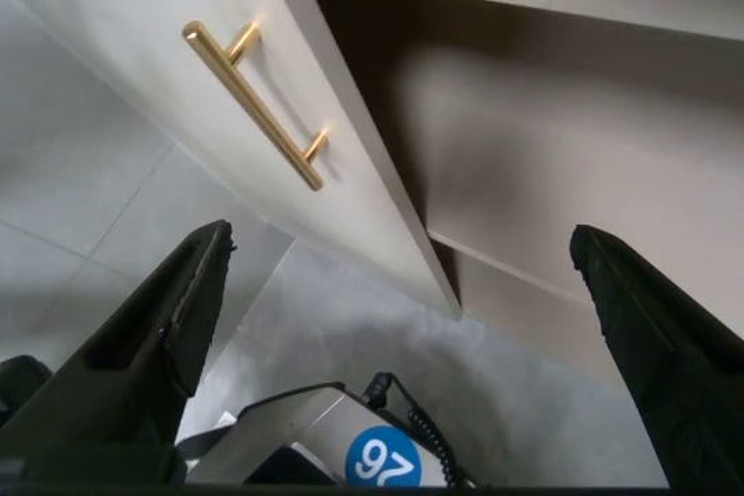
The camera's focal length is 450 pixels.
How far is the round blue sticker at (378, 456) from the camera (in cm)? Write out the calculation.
Physical size ≈ 9.0 cm
Edges: (347, 456), (418, 456)
Apparent size = 418 − 347 = 71 px
Distance = focal length × physical size ÷ apparent size = 450 × 9.0 ÷ 71 = 57.0 cm
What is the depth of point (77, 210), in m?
0.548
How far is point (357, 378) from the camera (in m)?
0.834
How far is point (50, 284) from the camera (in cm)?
59.1
